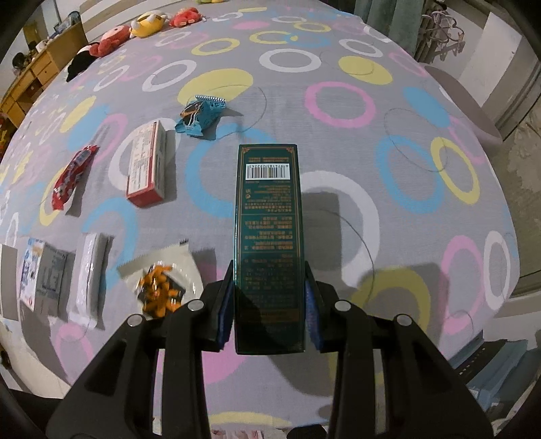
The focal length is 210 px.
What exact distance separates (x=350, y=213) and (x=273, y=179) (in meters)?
0.092

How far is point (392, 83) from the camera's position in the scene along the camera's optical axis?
26.8 centimetres

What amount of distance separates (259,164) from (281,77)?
0.734 feet

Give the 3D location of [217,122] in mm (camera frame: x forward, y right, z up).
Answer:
(222, -63, 112)

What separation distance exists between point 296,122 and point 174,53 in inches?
14.90

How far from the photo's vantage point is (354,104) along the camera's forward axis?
23.6 cm

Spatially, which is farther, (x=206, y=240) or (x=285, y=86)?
(x=285, y=86)

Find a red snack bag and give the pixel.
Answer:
[72, 176]

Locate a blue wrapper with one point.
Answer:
[200,114]

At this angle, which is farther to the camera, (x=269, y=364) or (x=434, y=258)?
(x=434, y=258)

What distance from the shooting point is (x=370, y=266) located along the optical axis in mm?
160

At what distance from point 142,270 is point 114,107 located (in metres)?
0.317

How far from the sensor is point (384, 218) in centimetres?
17.6

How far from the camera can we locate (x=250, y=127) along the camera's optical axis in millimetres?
217

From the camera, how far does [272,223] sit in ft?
0.371

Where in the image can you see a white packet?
(86,274)

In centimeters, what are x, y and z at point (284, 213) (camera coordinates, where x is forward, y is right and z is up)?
(11.5, 0.7, 0.2)

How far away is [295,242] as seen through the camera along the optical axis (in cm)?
11.1

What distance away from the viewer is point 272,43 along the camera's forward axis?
1.042 feet

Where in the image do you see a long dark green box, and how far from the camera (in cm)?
(268, 216), 11.4 cm
